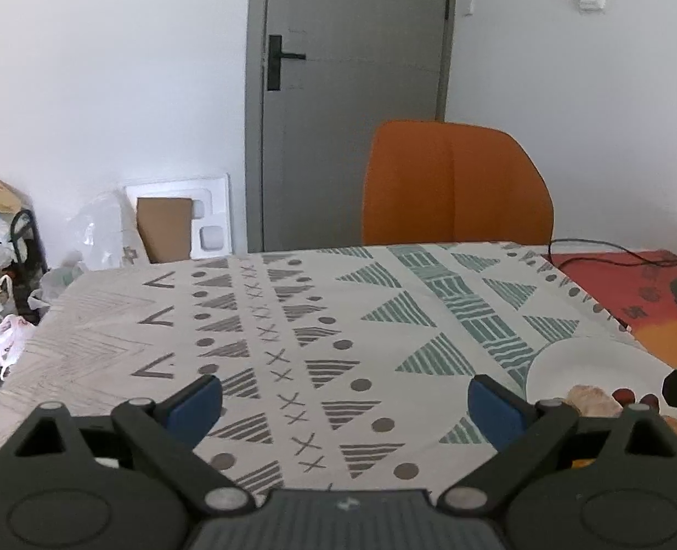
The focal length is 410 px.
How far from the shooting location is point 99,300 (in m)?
0.435

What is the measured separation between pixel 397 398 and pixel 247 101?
4.909ft

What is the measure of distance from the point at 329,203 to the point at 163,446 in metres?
1.772

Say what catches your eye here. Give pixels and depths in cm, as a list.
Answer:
- orange chair (456, 186): 87.6 cm
- plate (593, 367): 33.7 cm

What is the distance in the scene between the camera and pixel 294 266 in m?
0.529

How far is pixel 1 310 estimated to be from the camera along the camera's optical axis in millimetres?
1153

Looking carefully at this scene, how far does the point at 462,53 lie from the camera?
1533 mm

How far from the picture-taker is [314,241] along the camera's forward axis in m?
1.872

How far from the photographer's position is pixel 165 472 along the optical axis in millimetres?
64

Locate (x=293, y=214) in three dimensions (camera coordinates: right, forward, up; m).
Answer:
(-0.201, 1.793, 0.267)

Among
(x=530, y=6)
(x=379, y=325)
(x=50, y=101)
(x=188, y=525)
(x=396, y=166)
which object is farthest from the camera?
(x=50, y=101)

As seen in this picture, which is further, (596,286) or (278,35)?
(278,35)

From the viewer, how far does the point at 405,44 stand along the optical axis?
1562mm

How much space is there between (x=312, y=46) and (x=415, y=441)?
1.603 metres

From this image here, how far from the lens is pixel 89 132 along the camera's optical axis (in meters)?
1.387

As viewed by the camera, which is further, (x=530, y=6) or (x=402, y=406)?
(x=530, y=6)

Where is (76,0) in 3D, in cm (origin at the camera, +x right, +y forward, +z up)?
(-106.0, 110.3, 111.0)

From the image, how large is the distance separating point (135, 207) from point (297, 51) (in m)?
0.925
